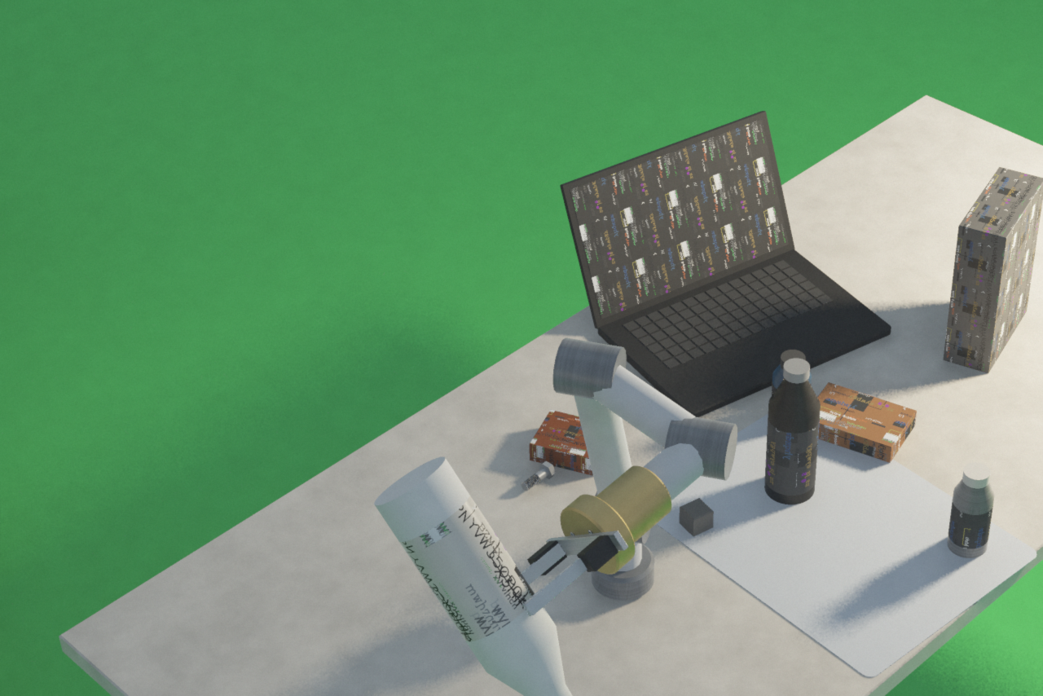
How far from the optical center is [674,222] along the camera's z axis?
274.9cm

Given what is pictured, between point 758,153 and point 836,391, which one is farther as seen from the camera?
point 758,153

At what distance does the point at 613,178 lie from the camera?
2.696 metres

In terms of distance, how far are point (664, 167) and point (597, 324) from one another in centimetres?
22.7

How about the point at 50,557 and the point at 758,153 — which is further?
the point at 50,557

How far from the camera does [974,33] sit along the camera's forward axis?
5157 mm

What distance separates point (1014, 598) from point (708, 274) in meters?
1.155

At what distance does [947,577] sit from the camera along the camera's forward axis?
2.347 metres

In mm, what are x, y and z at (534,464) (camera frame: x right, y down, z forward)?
(17, 143, 2529)

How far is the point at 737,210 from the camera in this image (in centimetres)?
279.2

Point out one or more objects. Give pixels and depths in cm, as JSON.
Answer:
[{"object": "laptop", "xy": [706, 268], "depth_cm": 278.4}, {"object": "block", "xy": [696, 517], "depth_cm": 239.9}]

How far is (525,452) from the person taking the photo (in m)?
2.546

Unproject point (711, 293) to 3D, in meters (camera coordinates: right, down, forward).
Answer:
(0.256, -0.073, 2.769)

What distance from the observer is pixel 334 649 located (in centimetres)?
229.5

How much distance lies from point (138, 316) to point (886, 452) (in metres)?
2.246

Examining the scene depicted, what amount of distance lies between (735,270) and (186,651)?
94.8cm

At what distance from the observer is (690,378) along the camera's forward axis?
263.0cm

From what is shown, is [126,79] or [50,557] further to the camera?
[126,79]
